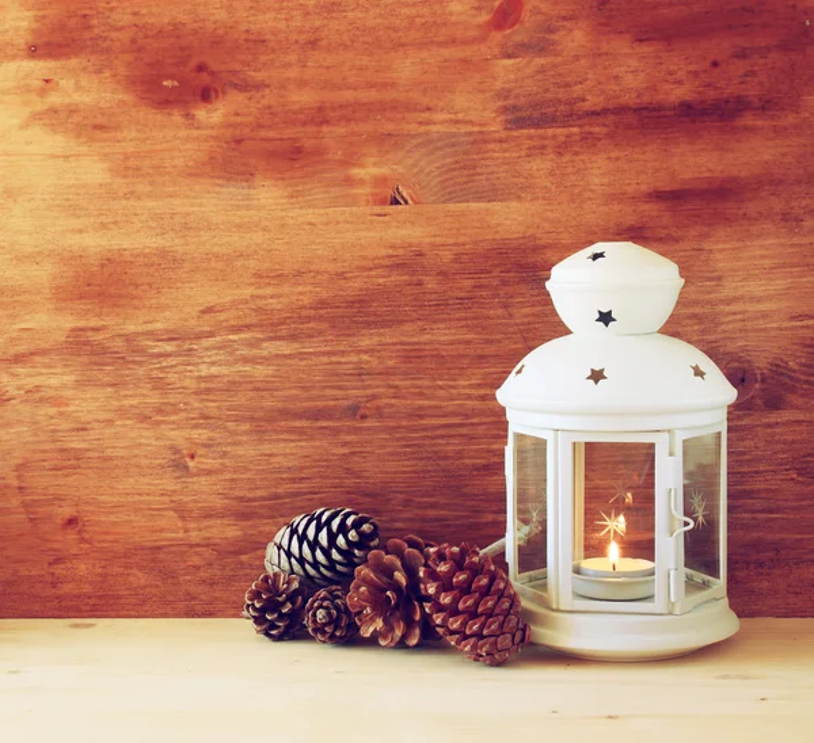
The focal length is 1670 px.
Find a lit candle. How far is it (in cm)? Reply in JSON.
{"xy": [615, 576], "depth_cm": 83.0}
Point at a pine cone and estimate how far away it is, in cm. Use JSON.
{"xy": [472, 604], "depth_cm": 81.2}
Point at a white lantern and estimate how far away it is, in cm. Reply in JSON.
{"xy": [616, 467], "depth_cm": 84.7}
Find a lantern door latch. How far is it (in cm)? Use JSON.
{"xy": [679, 514], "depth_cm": 81.8}
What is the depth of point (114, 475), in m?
0.919
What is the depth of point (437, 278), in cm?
90.0
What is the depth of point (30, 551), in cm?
92.5
